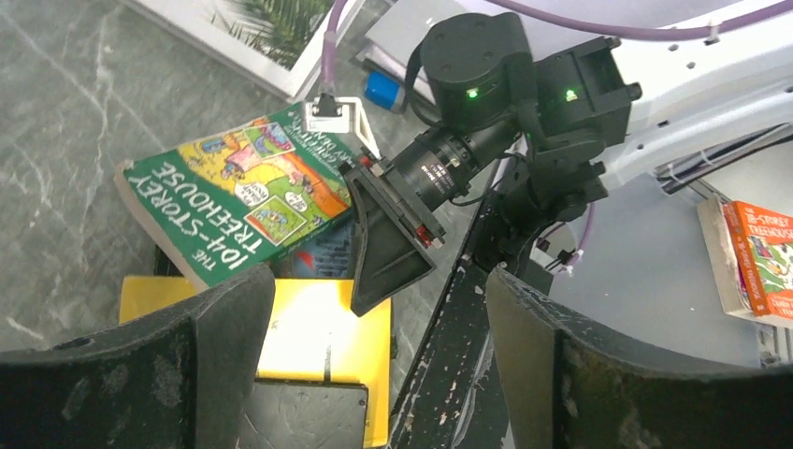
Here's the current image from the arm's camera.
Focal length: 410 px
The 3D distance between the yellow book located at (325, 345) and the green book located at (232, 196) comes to 15 cm.
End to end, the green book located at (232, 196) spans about 20 cm.
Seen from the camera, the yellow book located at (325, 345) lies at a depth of 35 cm.
